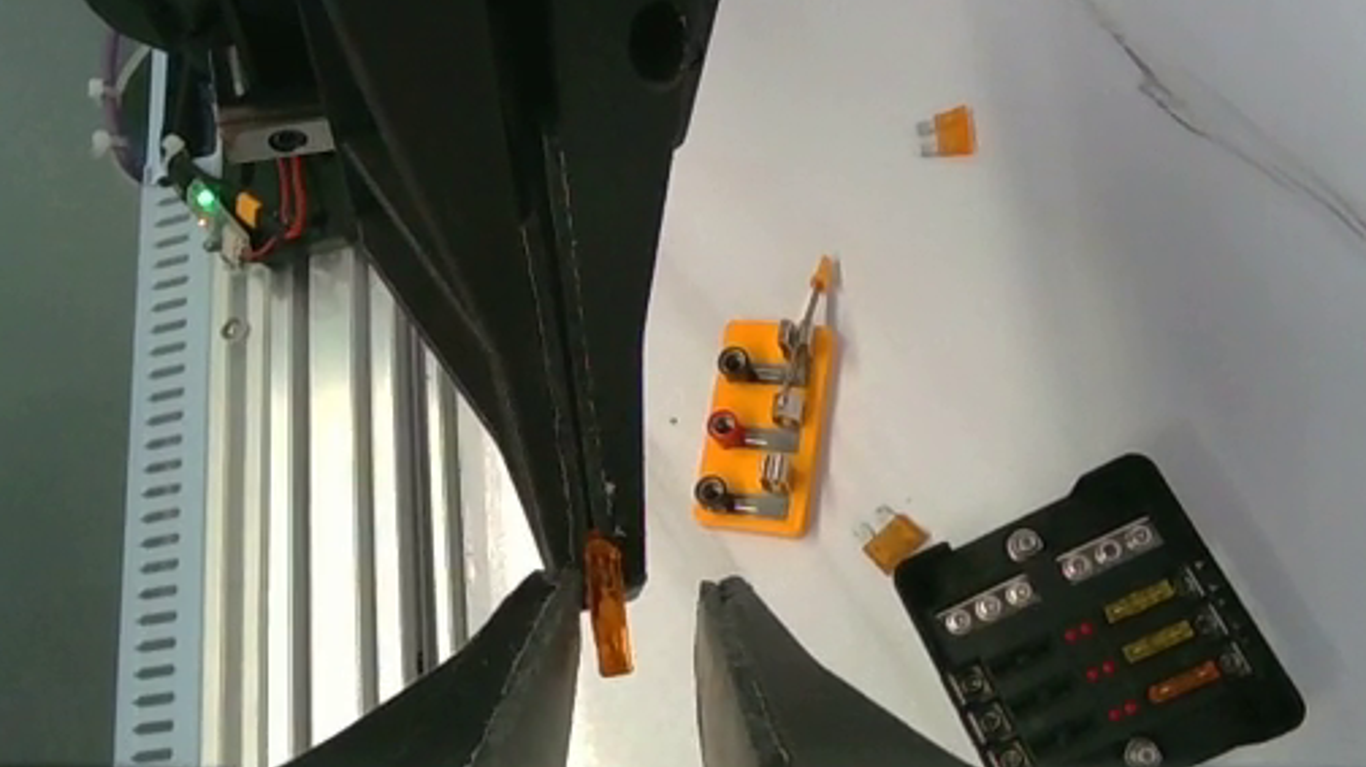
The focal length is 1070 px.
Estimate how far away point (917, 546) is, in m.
0.357
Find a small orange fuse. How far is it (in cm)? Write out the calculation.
Pixel: (603, 554)
Edges: (599, 534), (615, 677)
Span in the image = √((615 − 599)² + (677 − 534)²) = 144 px
Physical span ≈ 2.0 cm
Distance = focal length × physical span ÷ span in the image = 1070 × 2.0 ÷ 144 = 14.9 cm
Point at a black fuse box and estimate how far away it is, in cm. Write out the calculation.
Pixel: (1090, 638)
Edges: (959, 714), (1226, 580)
Span in the image = √((1226 − 959)² + (714 − 580)²) = 299 px
Physical span ≈ 8.5 cm
Distance = focal length × physical span ÷ span in the image = 1070 × 8.5 ÷ 299 = 30.4 cm
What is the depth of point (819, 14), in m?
0.431
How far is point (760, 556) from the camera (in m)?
0.373
